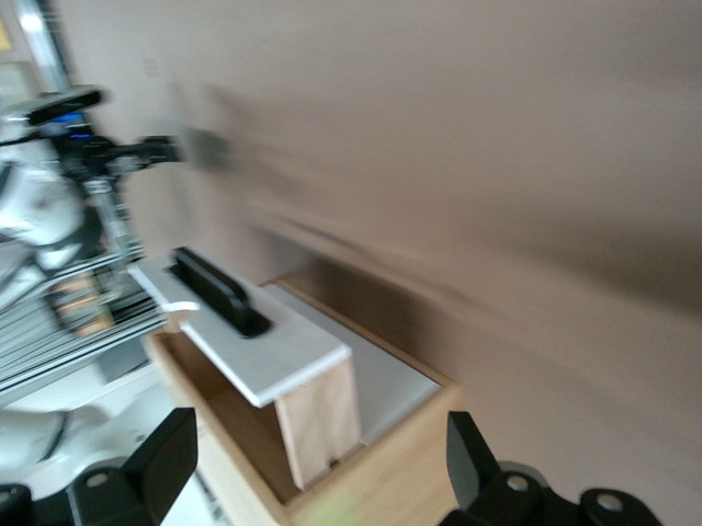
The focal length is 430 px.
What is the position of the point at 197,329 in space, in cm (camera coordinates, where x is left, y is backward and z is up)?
(13.6, -36.9, -5.6)

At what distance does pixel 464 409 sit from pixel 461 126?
27.1 centimetres

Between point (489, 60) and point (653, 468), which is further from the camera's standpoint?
point (653, 468)

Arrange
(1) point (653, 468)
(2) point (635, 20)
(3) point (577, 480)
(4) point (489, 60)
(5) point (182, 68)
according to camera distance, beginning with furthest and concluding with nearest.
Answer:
(5) point (182, 68) → (3) point (577, 480) → (1) point (653, 468) → (4) point (489, 60) → (2) point (635, 20)

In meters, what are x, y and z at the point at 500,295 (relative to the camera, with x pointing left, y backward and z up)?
(-0.114, -0.329, -0.024)

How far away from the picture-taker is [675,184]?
0.701 ft

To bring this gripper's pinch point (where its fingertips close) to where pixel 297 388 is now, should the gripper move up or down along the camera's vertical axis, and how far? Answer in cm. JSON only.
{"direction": "down", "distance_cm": 2.9}

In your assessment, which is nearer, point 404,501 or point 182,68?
point 404,501

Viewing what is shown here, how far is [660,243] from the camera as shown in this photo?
22.9 cm

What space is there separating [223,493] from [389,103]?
1.421 ft

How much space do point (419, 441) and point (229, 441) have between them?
17.6cm

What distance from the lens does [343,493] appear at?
1.129 ft

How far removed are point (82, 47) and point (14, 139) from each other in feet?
2.335

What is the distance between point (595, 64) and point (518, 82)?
44 mm

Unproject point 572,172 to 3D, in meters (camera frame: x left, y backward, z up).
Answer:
(-0.130, -0.251, 0.055)

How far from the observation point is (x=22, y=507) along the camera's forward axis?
3.84 inches

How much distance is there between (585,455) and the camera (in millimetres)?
324

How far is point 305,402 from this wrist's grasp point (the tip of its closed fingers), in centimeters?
15.8

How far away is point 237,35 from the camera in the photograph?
1.573ft

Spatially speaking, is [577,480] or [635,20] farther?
[577,480]

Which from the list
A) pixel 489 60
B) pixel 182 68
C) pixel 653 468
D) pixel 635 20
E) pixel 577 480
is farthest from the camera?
pixel 182 68

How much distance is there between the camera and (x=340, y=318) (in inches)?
21.19

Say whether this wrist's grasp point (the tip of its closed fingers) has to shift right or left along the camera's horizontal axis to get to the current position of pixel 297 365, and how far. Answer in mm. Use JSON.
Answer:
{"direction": "left", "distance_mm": 30}

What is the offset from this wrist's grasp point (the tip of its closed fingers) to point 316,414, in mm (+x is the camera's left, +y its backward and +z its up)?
(18, -161, -55)

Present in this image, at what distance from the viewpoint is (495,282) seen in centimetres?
32.7

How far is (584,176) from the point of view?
24.6cm

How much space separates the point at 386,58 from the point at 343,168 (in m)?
0.119
